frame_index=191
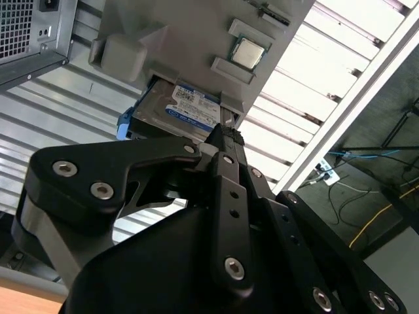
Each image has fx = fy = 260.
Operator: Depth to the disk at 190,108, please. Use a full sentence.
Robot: From the lens, the disk at 190,108 is about 0.280 m away.
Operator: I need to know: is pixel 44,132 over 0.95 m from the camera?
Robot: No.
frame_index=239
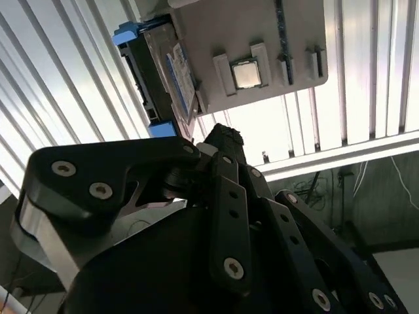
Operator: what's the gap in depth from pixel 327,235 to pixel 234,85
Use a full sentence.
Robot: The camera's distance to pixel 234,85 is greater than its distance to pixel 327,235 by 0.237 m.
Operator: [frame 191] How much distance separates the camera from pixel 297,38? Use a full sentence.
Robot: Relative to the camera, pixel 297,38 sits at a depth of 0.321 m.
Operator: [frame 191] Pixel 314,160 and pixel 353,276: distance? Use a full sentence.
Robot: The direct distance between pixel 314,160 and pixel 353,276 works out to 0.351 m.
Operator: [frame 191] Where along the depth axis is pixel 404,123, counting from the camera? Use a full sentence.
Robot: The camera sees pixel 404,123 at a depth of 1.226 m.
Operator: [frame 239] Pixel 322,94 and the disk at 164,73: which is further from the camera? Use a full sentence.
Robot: Given pixel 322,94 and the disk at 164,73, the farther one from the lens is pixel 322,94.
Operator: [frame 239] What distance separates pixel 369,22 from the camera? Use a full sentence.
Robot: The image puts pixel 369,22 at a depth of 0.308 m.
